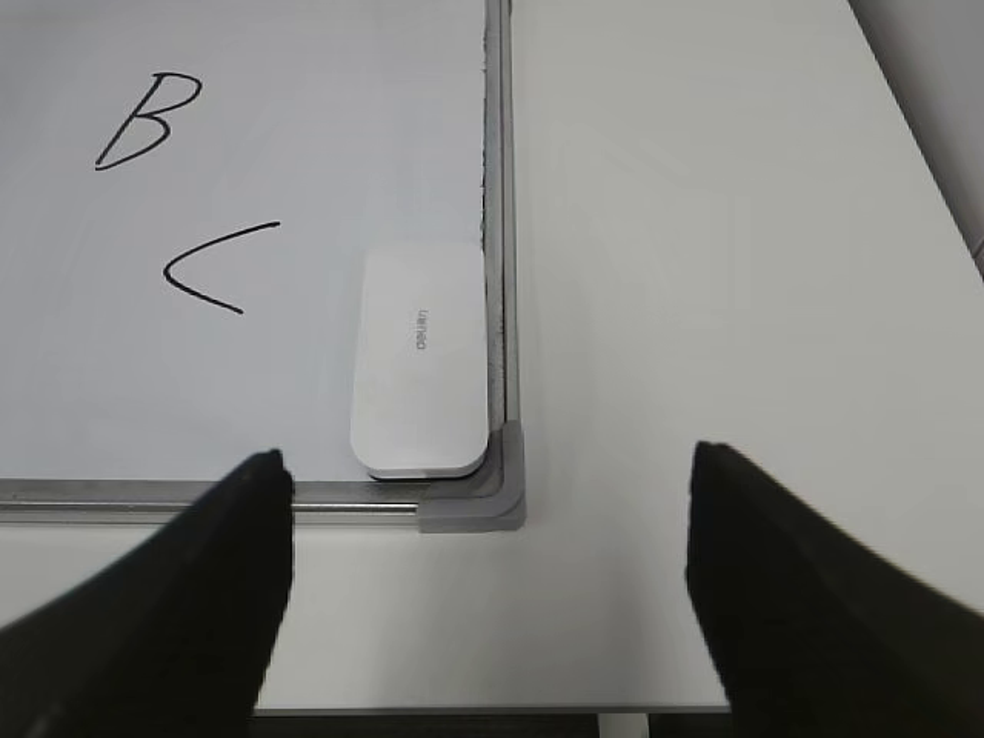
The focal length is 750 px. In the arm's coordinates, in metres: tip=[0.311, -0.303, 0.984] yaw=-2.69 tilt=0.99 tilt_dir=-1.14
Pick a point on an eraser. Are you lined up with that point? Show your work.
Eraser: pixel (418, 362)
Where the gripper would land if lowered straight down: (465, 693)
Error right in the image: about -0.024 m
Error up in the image: about 0.139 m
Image right, in the arm's axes = (cos(yaw), sin(yaw)) = (cos(-2.69), sin(-2.69)) = (-0.900, -0.436)
Image up, in the arm's axes = (-sin(yaw), cos(yaw)) = (0.436, -0.900)
Move = error right * image right + error up * image up = -0.024 * (-0.900, -0.436) + 0.139 * (0.436, -0.900) = (0.082, -0.115) m
Goal = tip + move = (0.311, -0.303) + (0.082, -0.115) = (0.393, -0.418) m
Distance to move = sqrt(0.082^2 + (-0.115)^2) = 0.141 m
Lined up (within 0.02 m)? 0.141 >= 0.02, so no
